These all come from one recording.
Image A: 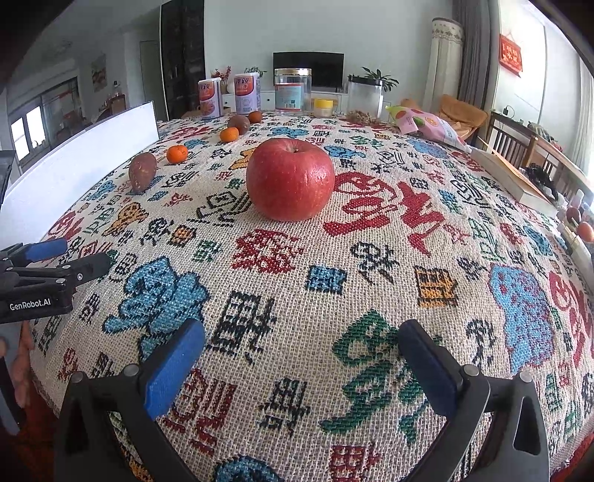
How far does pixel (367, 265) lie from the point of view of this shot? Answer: 14.3 centimetres
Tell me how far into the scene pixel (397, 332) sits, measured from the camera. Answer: 10.8 centimetres
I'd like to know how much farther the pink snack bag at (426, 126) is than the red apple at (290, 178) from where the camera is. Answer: 23.8 centimetres
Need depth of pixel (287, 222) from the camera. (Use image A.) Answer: 17.2 centimetres
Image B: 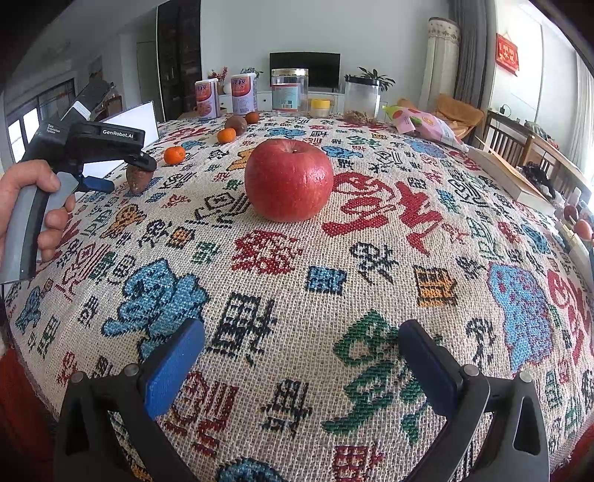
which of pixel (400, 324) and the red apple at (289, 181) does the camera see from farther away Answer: the red apple at (289, 181)
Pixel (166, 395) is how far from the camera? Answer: 6.0 centimetres
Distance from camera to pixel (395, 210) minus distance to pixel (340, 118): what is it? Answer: -29.4 centimetres
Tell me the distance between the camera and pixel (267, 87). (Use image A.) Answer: 230.2 centimetres
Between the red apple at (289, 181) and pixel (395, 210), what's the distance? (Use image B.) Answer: 10.6 centimetres
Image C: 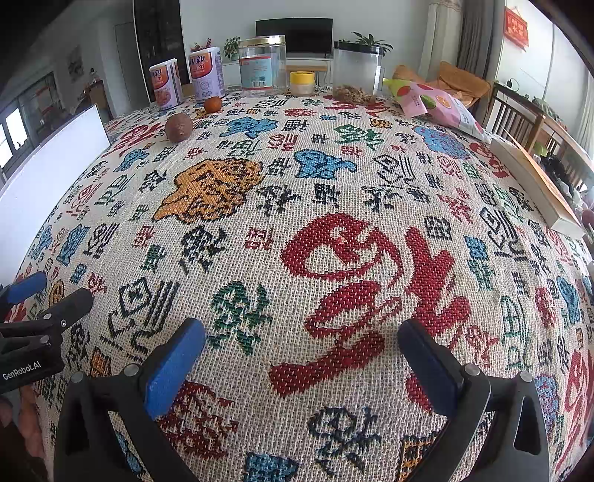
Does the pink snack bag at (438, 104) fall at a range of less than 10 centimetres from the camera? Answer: no
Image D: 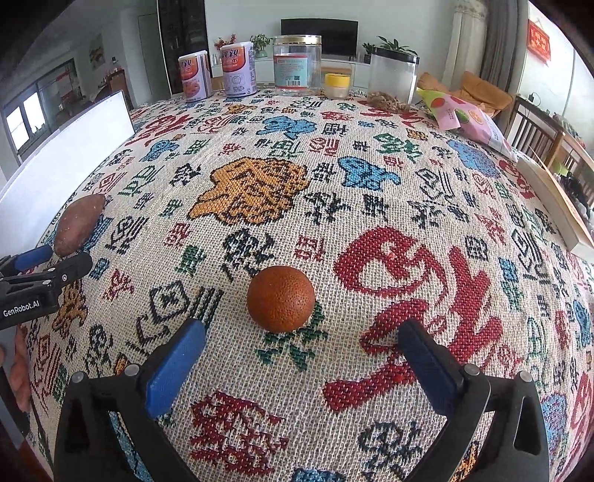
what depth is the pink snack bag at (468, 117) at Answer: 24.3 centimetres
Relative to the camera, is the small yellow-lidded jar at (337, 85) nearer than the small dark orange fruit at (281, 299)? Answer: no
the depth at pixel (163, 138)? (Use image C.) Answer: 25.5 centimetres
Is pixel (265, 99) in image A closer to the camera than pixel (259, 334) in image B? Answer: no
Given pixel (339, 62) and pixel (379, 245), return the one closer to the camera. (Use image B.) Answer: pixel (379, 245)
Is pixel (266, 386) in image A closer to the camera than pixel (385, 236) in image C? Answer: yes
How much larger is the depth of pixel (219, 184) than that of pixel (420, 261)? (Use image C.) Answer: 4.6 centimetres
